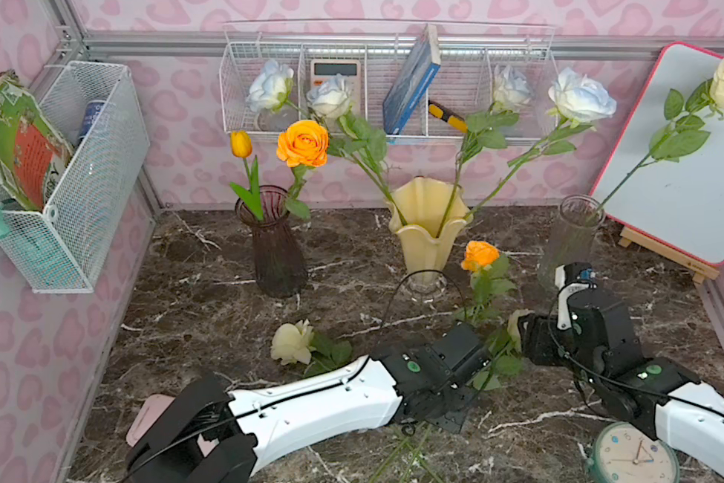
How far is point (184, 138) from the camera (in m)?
1.142
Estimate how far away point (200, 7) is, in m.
0.936
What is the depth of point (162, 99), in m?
1.068
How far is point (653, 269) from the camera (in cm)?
111.3
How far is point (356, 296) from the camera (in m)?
1.084
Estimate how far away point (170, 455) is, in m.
0.487
